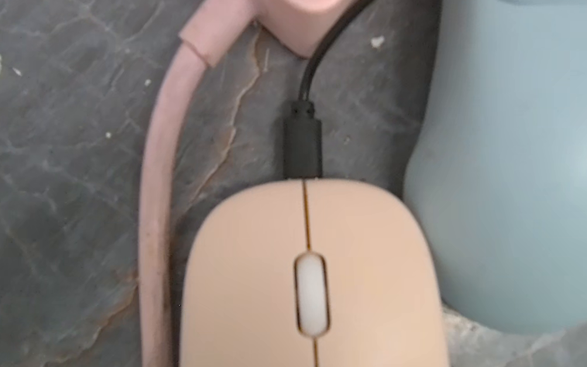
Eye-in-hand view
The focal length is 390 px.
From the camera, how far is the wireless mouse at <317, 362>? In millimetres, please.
76mm
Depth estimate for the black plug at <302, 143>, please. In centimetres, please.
10.1cm
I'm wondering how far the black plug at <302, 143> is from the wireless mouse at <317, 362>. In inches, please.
1.9in
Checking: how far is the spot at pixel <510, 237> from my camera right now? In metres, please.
0.077m
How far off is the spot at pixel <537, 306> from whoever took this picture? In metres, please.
0.084m
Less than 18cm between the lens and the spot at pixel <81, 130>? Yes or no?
yes
